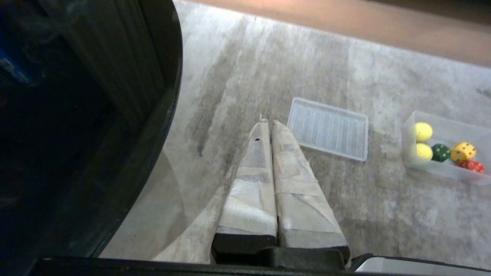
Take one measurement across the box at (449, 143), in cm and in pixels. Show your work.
Real span ~ 18.6 cm
Endpoints: (441, 175), (455, 120)
Apparent span = sqrt((455 - 441)**2 + (175 - 120)**2) = 57 px
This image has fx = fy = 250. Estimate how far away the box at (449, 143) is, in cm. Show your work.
Depth = focal length * real span / apparent span = 250 * 18.6 / 57 = 81.6 cm
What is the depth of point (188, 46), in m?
0.972
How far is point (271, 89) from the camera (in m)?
0.895
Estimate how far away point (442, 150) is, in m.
0.751
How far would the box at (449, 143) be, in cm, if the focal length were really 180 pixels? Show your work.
Depth = focal length * real span / apparent span = 180 * 18.6 / 57 = 58.7 cm
